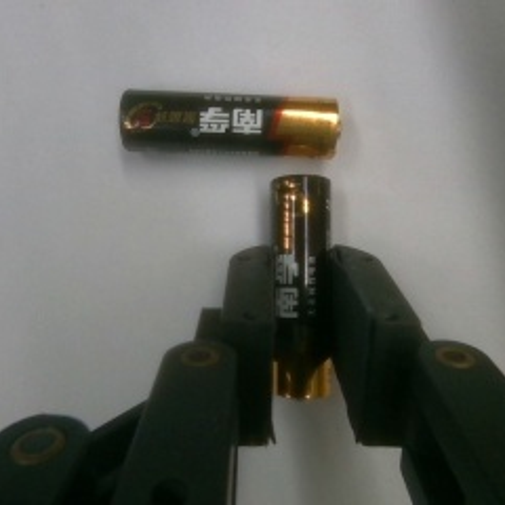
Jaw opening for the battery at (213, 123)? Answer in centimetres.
1.2 cm, roughly.

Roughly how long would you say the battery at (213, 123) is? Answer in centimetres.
It comes to about 4.8 cm.

